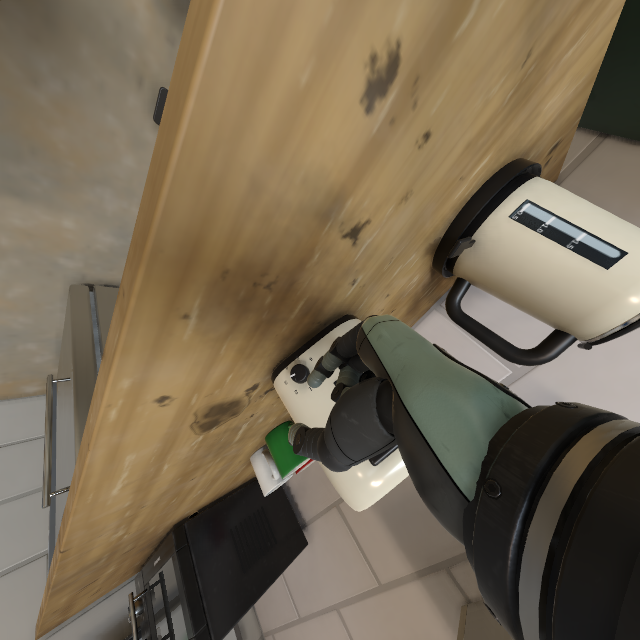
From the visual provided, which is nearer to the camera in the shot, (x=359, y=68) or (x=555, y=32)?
(x=359, y=68)

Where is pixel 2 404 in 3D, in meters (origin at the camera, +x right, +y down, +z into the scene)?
(-1.422, 0.379, 1.006)

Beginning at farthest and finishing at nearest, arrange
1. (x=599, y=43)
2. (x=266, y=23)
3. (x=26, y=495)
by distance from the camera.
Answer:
1. (x=26, y=495)
2. (x=599, y=43)
3. (x=266, y=23)

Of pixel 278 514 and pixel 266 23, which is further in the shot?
pixel 278 514

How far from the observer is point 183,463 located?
1.208ft

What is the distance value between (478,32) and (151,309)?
0.286 m

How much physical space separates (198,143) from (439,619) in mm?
988

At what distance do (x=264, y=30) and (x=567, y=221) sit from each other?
34.3cm

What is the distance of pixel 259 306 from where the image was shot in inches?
8.33

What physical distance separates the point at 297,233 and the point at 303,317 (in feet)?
0.366

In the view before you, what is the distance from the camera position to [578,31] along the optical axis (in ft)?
0.655

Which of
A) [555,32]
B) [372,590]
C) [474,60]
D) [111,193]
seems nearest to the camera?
[474,60]

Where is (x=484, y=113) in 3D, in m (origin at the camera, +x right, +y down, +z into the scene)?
(0.149, -0.187, 0.204)

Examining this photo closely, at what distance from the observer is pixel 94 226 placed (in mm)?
789

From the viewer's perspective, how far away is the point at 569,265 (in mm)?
252

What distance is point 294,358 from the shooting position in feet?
0.975

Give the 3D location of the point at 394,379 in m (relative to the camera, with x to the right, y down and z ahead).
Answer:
(0.030, 0.024, 0.091)

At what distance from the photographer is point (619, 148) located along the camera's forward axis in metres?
0.406

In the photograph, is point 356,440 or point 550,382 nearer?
point 356,440

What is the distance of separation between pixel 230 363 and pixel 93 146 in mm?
904

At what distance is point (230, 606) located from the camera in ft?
1.857

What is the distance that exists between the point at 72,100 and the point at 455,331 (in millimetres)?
1160

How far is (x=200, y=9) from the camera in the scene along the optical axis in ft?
0.301
